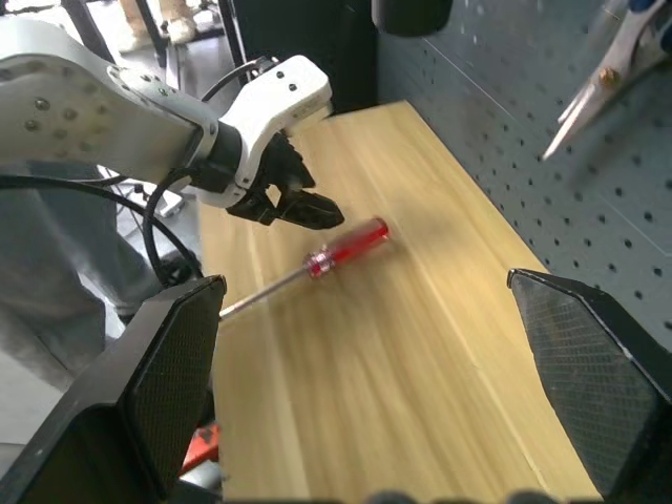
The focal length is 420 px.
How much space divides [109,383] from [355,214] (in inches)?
14.38

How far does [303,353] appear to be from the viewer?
320mm

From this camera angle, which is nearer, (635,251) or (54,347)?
(635,251)

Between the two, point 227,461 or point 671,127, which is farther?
point 227,461

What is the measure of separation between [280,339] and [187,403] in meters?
0.256

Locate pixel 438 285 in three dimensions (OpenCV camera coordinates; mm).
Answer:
(91, 28, 349)

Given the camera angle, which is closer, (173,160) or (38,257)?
(173,160)

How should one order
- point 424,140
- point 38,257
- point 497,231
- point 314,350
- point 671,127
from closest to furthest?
point 671,127 < point 314,350 < point 497,231 < point 424,140 < point 38,257

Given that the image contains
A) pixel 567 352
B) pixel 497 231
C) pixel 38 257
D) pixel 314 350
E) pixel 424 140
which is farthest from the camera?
pixel 38 257

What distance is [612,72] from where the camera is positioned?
8.18 inches

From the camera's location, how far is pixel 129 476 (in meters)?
0.064

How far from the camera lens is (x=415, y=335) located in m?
0.320

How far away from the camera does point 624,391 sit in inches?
2.56

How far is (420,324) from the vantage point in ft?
1.066

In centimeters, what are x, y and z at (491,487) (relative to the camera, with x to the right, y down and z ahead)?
(9.7, 14.1, 24.6)

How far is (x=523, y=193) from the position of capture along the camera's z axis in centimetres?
35.2

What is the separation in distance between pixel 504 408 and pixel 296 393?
0.469 ft

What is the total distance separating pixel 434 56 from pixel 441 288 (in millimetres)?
264

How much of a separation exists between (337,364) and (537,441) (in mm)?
140

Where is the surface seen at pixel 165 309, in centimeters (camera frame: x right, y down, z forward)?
(-3.1, 1.1, 7.8)

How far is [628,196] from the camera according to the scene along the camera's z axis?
0.824ft

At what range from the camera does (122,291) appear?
1.050 metres

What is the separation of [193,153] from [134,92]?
46mm
